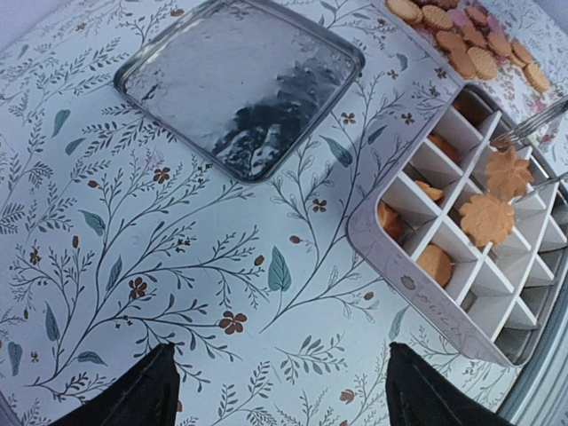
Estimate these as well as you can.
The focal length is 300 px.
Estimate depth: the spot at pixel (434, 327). ~21.5 cm.
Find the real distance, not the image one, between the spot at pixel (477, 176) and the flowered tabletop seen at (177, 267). ~25.7 cm.
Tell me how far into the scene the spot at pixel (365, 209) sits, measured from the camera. ~19.4 cm.
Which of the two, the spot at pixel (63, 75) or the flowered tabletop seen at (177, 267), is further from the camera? The spot at pixel (63, 75).
